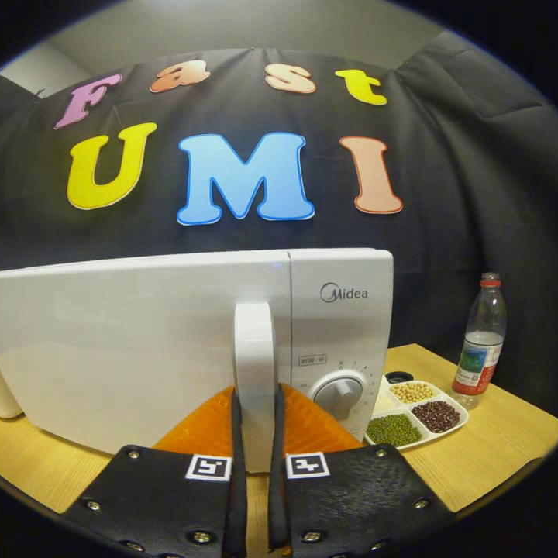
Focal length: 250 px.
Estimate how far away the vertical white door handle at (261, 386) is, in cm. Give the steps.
Physical span ≈ 2.0 cm
Edges: (235, 388), (276, 386)
Span in pixels = √((276 - 235)² + (388 - 386)²) = 41 px
Depth = focal length × physical span / span in pixels = 250 × 2.0 / 41 = 12.2 cm
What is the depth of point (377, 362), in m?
0.153
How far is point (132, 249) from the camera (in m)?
0.567
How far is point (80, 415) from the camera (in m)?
0.154
